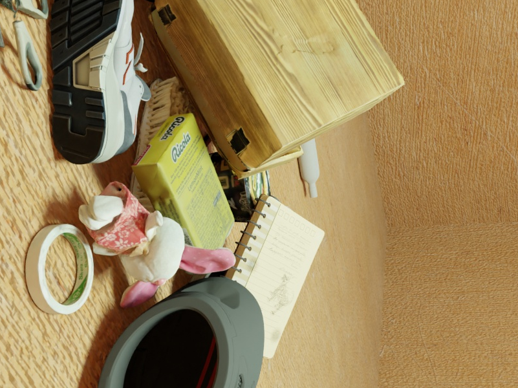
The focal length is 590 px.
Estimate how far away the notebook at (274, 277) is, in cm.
90.6
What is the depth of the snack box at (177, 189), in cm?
76.0
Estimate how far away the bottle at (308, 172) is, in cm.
162.7
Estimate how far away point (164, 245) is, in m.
0.64
